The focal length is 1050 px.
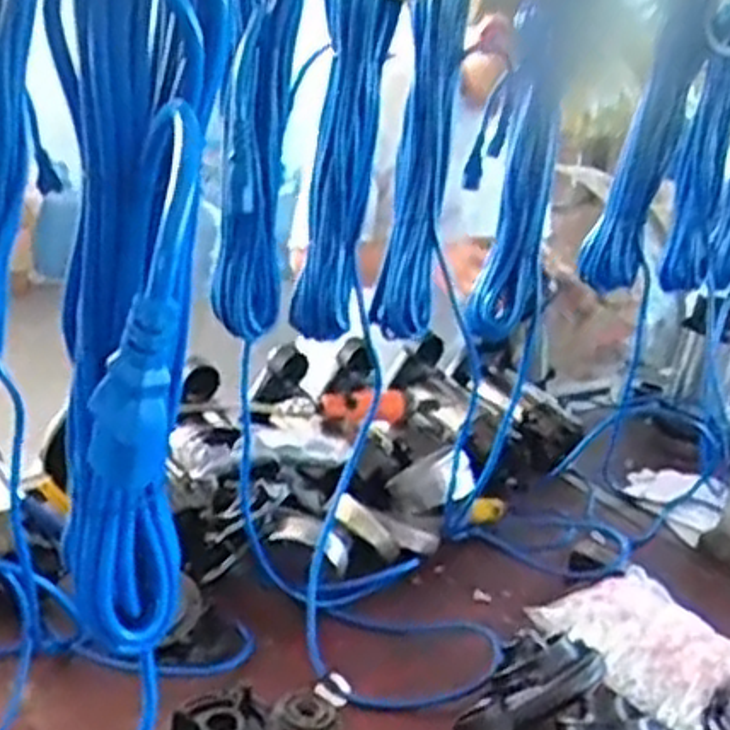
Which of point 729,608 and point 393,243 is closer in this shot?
point 393,243

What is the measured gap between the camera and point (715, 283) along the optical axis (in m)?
1.525

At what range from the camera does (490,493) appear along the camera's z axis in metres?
1.449

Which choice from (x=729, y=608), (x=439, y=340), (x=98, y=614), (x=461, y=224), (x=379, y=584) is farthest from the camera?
(x=461, y=224)

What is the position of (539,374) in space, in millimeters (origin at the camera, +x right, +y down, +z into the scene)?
(302, 17, 1806)

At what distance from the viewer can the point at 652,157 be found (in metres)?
1.291

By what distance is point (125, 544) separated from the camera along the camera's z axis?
50.8cm

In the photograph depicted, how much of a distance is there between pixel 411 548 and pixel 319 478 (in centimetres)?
21.6

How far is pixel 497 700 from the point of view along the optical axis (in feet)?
3.156

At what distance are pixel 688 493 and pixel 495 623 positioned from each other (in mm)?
524

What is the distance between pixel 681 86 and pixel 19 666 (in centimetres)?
96.0

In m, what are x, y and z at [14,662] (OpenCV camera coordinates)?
(-0.339, 0.288, 1.003)

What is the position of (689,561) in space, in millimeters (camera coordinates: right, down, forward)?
(443, 269, 1414)

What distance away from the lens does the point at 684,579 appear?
4.681ft

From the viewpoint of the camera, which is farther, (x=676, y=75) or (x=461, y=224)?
(x=461, y=224)

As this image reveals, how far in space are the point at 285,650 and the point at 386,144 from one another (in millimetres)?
537

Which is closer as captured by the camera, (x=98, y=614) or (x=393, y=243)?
(x=98, y=614)

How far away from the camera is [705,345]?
1.687 meters

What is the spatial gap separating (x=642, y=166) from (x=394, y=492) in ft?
1.691

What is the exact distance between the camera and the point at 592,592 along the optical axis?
3.969ft

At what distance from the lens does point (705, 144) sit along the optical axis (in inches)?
51.34

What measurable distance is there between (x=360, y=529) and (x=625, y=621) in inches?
12.47

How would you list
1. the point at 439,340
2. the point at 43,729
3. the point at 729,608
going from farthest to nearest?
the point at 439,340 > the point at 729,608 > the point at 43,729
